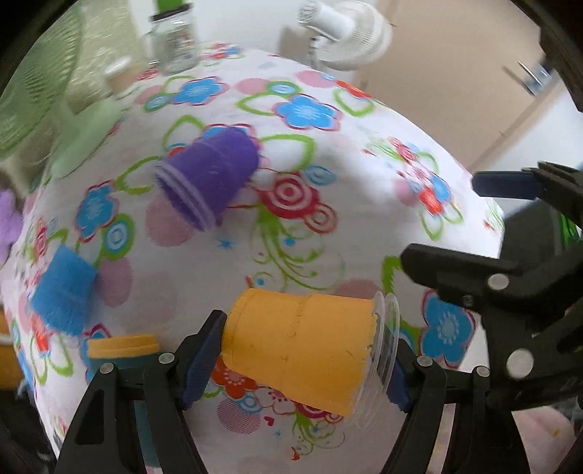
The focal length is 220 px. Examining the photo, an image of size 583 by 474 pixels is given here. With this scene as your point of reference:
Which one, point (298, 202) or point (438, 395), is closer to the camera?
point (438, 395)

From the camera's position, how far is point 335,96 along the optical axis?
0.886 feet

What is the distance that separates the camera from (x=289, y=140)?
0.233 meters

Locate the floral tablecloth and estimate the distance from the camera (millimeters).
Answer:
(328,226), 206 millimeters

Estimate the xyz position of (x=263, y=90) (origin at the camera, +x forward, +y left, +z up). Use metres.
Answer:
(0.261, 0.044, 0.237)

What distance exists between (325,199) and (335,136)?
96 millimetres

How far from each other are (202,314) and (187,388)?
117 millimetres

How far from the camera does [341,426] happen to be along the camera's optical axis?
15.4 cm

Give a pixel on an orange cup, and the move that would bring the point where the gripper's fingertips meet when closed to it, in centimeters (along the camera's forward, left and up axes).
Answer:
(299, 346), offset (-3.7, -0.3, -0.6)

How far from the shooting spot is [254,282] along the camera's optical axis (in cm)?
18.6

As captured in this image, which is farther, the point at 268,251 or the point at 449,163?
the point at 449,163

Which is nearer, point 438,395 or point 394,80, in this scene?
point 438,395

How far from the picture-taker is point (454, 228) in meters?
0.223

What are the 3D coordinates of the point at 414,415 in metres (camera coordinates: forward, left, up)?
(0.047, -0.036, -0.049)

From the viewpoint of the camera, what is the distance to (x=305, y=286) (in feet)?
0.619

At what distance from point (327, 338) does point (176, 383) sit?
6.5cm

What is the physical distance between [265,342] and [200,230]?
0.135 m

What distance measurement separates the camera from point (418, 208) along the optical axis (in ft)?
0.735

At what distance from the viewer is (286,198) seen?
0.210 meters
